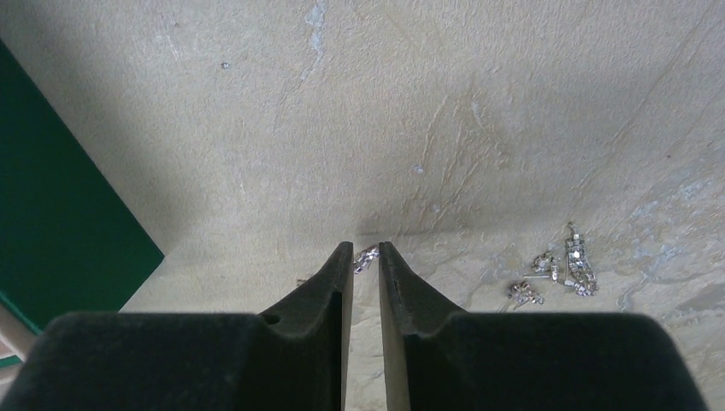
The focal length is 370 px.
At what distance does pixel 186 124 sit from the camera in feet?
0.461

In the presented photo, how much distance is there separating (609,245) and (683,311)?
59mm

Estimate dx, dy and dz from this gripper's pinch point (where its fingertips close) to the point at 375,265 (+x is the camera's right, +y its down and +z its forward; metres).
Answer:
(0.004, 0.009, 0.019)

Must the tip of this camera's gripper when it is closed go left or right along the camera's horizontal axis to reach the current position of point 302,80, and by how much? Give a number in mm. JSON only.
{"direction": "left", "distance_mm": 22}

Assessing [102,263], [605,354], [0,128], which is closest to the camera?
[605,354]

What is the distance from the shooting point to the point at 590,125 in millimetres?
136

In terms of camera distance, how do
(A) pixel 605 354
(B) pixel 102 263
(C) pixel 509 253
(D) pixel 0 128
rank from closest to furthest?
(A) pixel 605 354 < (D) pixel 0 128 < (B) pixel 102 263 < (C) pixel 509 253

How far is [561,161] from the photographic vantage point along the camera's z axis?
143 millimetres

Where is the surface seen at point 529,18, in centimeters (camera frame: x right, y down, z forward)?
(5.2, -6.3, 12.1)

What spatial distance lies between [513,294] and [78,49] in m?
0.199

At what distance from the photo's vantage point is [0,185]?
0.115 meters

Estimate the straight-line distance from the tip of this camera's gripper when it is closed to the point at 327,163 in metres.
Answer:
0.038

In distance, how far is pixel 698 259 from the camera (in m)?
0.162

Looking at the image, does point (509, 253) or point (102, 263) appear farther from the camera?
point (509, 253)

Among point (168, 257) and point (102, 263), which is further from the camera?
point (168, 257)

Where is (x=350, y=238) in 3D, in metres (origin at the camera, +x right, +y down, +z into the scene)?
(-0.008, 0.012, 0.162)

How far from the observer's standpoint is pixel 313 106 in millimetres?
136

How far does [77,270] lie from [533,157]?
6.79 inches

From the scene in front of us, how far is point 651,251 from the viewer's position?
0.161 meters

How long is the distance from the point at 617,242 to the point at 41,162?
0.227m

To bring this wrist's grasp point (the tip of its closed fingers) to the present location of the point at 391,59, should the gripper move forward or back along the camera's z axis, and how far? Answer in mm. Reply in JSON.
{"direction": "back", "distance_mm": 22}

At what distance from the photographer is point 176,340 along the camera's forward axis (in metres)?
0.032

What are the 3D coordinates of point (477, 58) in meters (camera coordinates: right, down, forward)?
(0.037, -0.052, 0.127)

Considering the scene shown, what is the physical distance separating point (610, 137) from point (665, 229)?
53 millimetres

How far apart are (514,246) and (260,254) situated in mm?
113

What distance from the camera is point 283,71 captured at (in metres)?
0.131

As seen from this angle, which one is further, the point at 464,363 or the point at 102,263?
the point at 102,263
